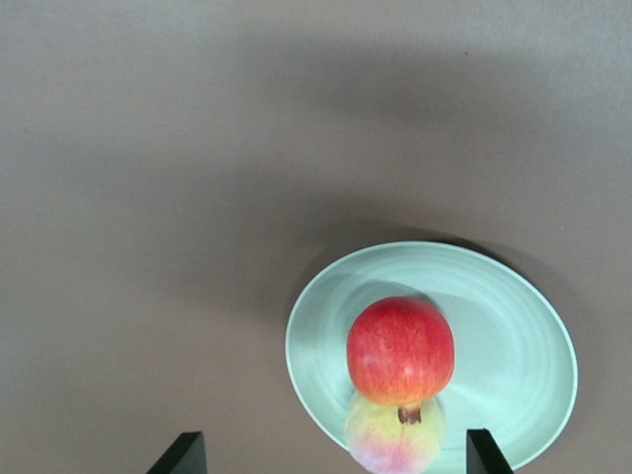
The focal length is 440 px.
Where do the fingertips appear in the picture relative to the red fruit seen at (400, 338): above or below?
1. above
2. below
2. below

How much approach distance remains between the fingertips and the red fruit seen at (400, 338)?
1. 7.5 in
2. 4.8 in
2. 4.8 in

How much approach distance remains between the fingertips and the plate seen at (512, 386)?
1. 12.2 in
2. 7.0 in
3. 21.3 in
2. 7.0 in

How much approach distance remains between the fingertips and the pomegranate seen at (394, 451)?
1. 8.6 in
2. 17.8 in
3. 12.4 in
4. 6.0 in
4. 6.0 in

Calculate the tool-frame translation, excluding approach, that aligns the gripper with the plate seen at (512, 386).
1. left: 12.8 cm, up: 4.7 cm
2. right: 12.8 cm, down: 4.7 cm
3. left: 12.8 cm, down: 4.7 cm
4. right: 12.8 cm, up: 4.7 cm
2. right: 12.8 cm, down: 4.7 cm

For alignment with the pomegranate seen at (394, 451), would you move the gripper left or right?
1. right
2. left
1. right

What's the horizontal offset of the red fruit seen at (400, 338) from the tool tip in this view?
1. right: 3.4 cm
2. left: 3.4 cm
1. right: 3.4 cm

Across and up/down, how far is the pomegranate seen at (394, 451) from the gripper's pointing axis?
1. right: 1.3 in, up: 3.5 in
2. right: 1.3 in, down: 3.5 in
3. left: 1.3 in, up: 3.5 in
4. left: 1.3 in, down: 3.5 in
2. right: 1.3 in, down: 3.5 in

